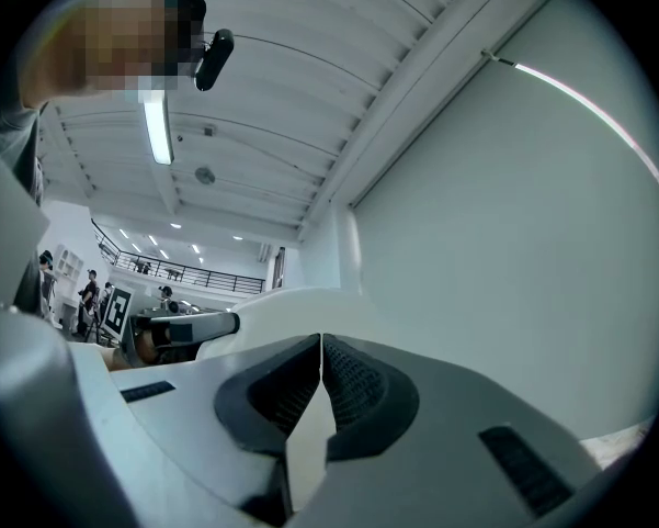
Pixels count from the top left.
**Question:** So how far is point [186, 147] from point [218, 126], in meters? No need to be exact.
**Answer:** approx 0.5 m

**Question:** How far is point [216, 227] from where the picture was taken, in meters? No need to be exact.
**Answer:** About 2.0 m from the camera.

**Question:** depth from camera for point [218, 126]
I need it in meters. No need to be exact.
**Answer:** The camera is 1.1 m from point [218, 126].

